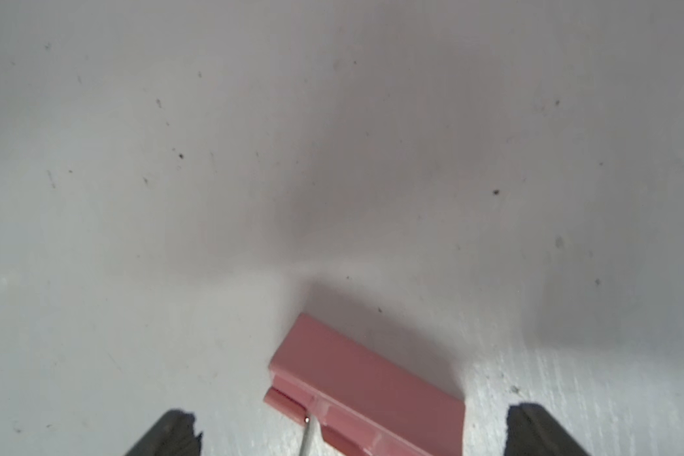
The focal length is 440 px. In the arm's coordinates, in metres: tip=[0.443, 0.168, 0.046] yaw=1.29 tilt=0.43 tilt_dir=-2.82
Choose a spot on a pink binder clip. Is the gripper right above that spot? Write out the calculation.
Pink binder clip: pixel (389, 420)
Where the gripper would land: (353, 372)
Gap right in the picture ≈ 0.009 m
Gap up in the picture ≈ -0.008 m
Picture right, in the arm's axes = (cos(yaw), sin(yaw)) = (cos(1.29), sin(1.29)) = (0.277, 0.961)
Picture up, in the arm's axes = (-sin(yaw), cos(yaw)) = (-0.961, 0.277)
Move = gap right * picture right + gap up * picture up = 0.009 * (0.277, 0.961) + (-0.008) * (-0.961, 0.277) = (0.010, 0.006) m
New position = tip + move = (0.443, 0.168) + (0.010, 0.006) = (0.453, 0.174) m
Distance to move = sqrt(0.010^2 + 0.006^2) = 0.012 m
Lined up (within 0.02 m)? 0.012 < 0.02, so yes
